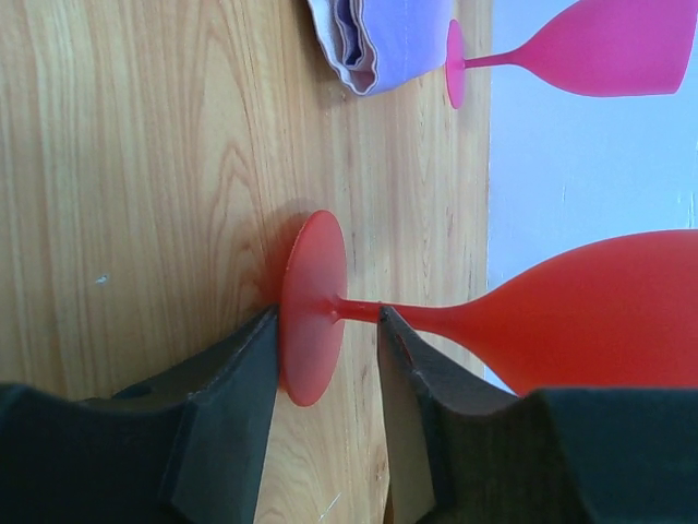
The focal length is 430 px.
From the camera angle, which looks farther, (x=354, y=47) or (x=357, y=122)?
(x=357, y=122)

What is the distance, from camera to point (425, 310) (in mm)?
153

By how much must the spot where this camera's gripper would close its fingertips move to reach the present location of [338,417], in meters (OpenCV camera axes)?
(0.003, 0.057, 0.056)

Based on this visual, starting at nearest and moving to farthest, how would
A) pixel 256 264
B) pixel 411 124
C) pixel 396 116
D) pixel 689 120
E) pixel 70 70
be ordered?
1. pixel 70 70
2. pixel 256 264
3. pixel 396 116
4. pixel 411 124
5. pixel 689 120

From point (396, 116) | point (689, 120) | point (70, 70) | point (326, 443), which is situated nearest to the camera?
point (70, 70)

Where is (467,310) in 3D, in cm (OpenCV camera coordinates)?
(4.1, 1.7, 14.3)

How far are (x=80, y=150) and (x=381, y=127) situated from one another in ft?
0.563

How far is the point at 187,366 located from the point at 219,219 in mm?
50

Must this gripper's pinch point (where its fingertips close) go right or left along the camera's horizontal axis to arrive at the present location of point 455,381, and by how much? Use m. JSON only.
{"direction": "right", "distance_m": 0.028}

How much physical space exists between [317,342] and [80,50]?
11.9cm

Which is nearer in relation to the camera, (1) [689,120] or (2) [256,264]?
(2) [256,264]

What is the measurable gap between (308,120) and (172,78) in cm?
6.7

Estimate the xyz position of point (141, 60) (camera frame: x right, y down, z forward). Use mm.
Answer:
(-49, -47, 100)

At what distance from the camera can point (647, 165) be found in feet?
1.706

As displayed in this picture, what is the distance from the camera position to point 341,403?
0.207 metres

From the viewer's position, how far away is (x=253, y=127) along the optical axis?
0.138 metres

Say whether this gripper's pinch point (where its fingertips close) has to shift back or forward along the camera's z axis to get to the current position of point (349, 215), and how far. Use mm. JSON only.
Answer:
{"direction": "forward", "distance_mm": 55}

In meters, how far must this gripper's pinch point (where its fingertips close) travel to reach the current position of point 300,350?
0.017

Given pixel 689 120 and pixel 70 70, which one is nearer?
pixel 70 70

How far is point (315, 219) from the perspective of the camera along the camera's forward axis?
0.160 metres

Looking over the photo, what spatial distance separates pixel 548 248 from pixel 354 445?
47.2cm

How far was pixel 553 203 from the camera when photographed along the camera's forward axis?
575mm

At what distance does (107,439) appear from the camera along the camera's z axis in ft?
0.149

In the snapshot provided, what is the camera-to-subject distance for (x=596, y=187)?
1.800ft

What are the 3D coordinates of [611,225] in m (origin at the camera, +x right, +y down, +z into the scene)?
(0.348, -0.044, 0.551)

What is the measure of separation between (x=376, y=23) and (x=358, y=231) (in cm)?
9.4

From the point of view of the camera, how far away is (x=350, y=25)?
15.5cm
